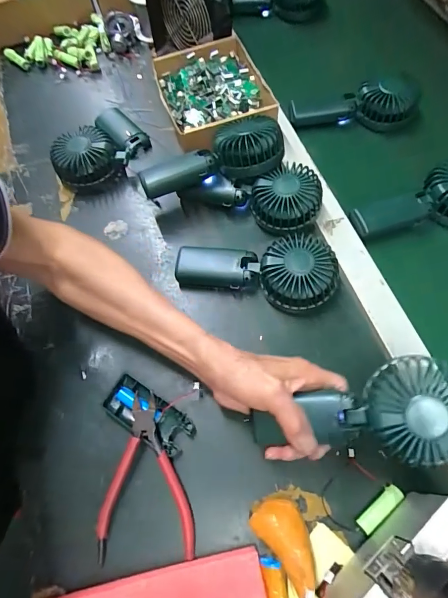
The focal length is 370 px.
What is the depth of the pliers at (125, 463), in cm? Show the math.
Edge pixels: (194, 387), (190, 561)
Real span parallel to the image plane ≈ 17.0 cm
Span in the image = √((194 − 190)² + (561 − 387)²) = 174 px
Depth = focal length × real span ÷ span in the image = 370 × 17.0 ÷ 174 = 36.1 cm
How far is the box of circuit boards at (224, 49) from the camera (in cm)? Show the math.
Edge pixels: (165, 108), (258, 70)
Real span parallel to the image plane ≈ 14.9 cm
Span in the image = √((258 − 165)² + (108 − 70)²) = 100 px
Depth = focal length × real span ÷ span in the image = 370 × 14.9 ÷ 100 = 55.1 cm
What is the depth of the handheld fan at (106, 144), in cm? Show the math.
Edge pixels: (58, 178), (142, 130)
Real span parallel to the image plane ≈ 13.7 cm
Span in the image = √((142 − 58)² + (178 − 130)²) = 97 px
Depth = focal length × real span ÷ span in the image = 370 × 13.7 ÷ 97 = 52.3 cm
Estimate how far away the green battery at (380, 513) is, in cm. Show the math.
Edge pixels: (398, 487), (361, 529)
Real span parallel to the image plane ≈ 5.2 cm
Span in the image = √((398 − 361)² + (529 − 487)²) = 56 px
Depth = focal length × real span ÷ span in the image = 370 × 5.2 ÷ 56 = 34.4 cm
